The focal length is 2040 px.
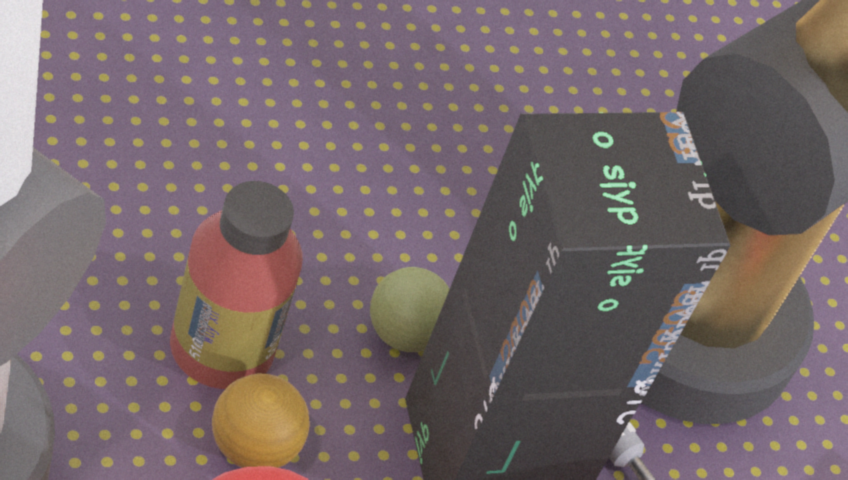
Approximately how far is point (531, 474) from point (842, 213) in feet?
0.94

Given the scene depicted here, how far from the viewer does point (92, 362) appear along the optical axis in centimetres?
92.2

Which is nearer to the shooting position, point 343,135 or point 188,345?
point 188,345

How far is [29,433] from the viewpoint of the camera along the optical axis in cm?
85.2

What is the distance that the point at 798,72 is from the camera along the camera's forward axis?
2.696ft

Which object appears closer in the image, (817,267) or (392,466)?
(392,466)

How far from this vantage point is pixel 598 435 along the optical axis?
87.3 centimetres

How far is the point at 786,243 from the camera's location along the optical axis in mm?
900

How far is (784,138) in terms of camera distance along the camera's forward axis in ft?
2.73

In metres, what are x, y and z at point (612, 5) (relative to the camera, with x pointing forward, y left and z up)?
(1.139, -0.105, 0.131)

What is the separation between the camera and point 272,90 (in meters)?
1.04

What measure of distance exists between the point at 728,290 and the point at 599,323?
149 millimetres

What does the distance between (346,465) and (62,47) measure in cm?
27.1

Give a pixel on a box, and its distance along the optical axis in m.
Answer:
(566,297), 0.777 m

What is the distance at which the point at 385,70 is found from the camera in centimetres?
107.0

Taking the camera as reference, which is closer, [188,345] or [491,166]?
[188,345]

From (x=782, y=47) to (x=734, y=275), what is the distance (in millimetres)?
130

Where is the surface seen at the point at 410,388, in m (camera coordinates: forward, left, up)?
(0.938, 0.006, -0.068)

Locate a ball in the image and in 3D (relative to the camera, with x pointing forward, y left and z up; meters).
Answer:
(260, 421), at (0.876, 0.070, -0.078)
